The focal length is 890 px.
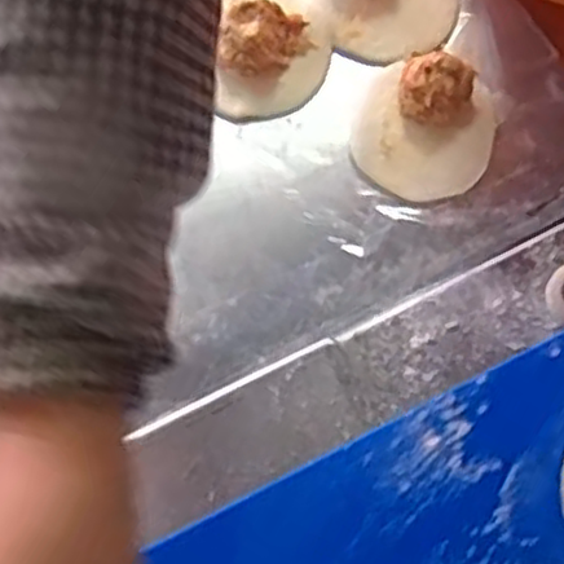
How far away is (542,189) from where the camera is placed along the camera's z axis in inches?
19.25

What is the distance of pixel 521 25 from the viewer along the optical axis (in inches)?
20.69

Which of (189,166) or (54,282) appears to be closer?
(54,282)

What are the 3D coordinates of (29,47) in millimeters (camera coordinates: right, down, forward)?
(-83, -77, 295)

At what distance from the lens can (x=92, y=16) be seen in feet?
0.972

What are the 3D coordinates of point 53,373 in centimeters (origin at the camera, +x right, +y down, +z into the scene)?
(-7.1, 2.8, 28.8)

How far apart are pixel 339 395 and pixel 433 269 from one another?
9.7 cm

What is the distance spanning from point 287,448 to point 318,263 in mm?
109

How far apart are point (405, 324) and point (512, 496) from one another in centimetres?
9.5

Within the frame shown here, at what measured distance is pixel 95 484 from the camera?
0.284 m

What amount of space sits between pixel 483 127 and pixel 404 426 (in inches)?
7.37

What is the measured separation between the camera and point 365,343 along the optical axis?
17.30 inches

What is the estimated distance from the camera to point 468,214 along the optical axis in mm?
490

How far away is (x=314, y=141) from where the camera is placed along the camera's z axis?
20.25 inches

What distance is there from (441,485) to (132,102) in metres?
0.218

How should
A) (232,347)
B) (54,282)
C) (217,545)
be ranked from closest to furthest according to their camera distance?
(54,282), (217,545), (232,347)

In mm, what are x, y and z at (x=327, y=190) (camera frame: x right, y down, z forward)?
(26, -52, 502)

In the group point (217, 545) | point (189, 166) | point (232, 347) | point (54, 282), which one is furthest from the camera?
point (232, 347)

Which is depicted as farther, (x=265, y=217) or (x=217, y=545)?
(x=265, y=217)

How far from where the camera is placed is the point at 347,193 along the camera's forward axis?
19.70 inches

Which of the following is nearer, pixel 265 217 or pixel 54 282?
pixel 54 282

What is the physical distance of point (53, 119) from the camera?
0.294m

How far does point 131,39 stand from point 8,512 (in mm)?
156
